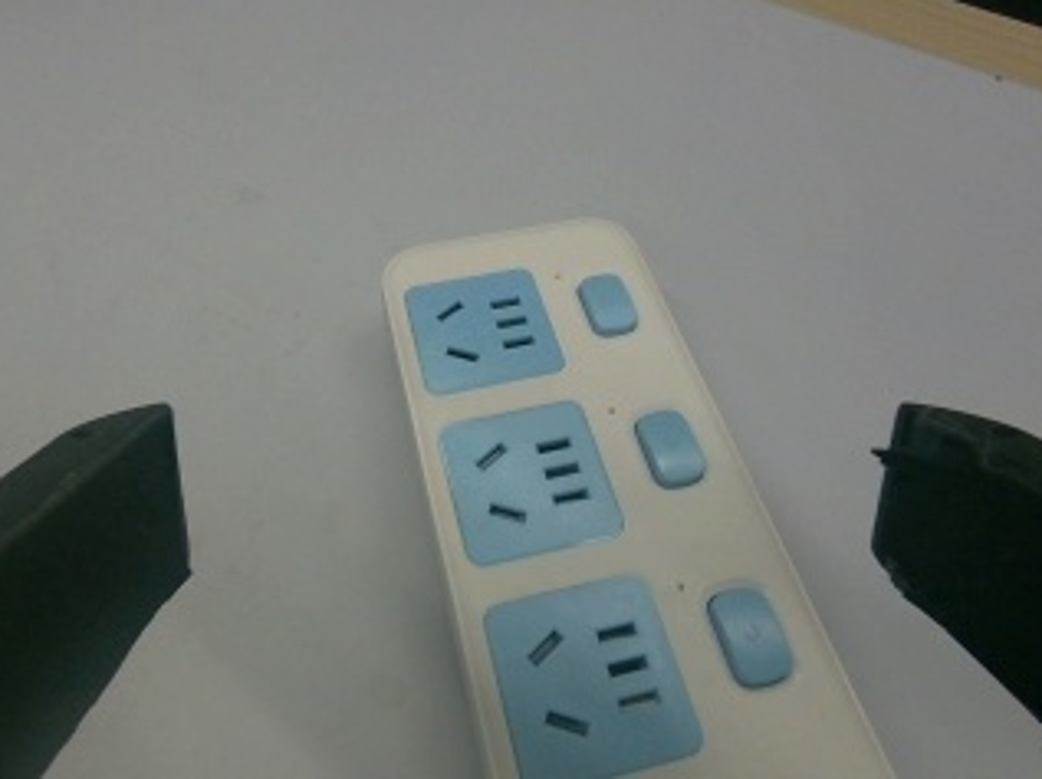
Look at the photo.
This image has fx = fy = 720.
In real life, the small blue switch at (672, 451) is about 1.8 cm long.
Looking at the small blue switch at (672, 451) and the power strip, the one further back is the small blue switch.
